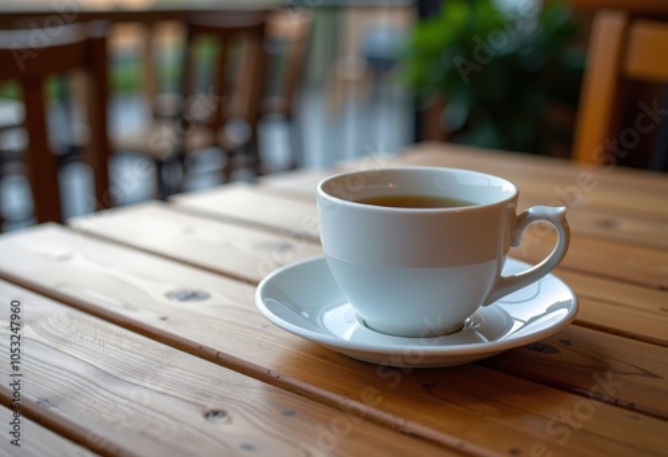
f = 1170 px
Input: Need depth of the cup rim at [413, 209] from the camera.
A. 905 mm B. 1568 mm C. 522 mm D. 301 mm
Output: C
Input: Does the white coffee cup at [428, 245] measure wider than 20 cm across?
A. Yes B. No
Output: B
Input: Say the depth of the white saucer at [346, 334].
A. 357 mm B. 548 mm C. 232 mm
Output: B
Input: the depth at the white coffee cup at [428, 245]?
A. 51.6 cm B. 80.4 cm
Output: A
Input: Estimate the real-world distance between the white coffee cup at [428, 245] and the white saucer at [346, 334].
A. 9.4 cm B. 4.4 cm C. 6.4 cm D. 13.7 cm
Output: C
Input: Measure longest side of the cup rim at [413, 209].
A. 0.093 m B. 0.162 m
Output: A
